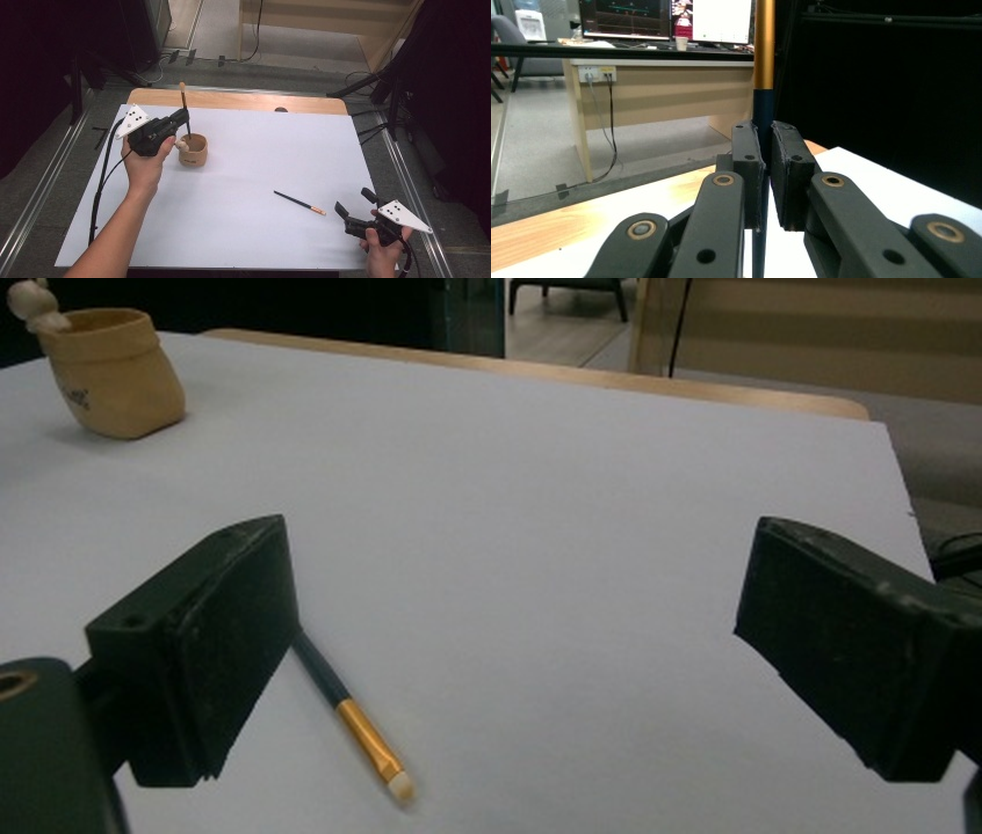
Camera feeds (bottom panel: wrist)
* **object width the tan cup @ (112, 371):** 8 cm
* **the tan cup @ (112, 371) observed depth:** 35 cm
